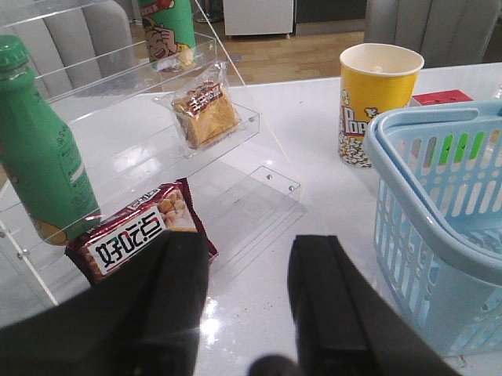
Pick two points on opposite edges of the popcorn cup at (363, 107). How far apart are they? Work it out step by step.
Actual size ≈ 19.8 cm
Edges: (344, 160), (387, 44)
Size in the image = sqrt((387 - 344)^2 + (160 - 44)^2) = 124 px
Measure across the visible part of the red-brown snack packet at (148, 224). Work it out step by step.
Actual size ≈ 13.8 cm
Edges: (71, 259), (192, 205)
Size in the image = sqrt((192 - 71)^2 + (259 - 205)^2) = 133 px
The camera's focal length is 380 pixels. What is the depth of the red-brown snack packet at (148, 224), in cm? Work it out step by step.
Depth = focal length * actual size / size in the image = 380 * 13.8 / 133 = 39.4 cm
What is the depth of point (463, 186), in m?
0.493
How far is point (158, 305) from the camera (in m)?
0.080
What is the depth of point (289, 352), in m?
0.411
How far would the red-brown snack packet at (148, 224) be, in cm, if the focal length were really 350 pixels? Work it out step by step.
Depth = focal length * actual size / size in the image = 350 * 13.8 / 133 = 36.3 cm
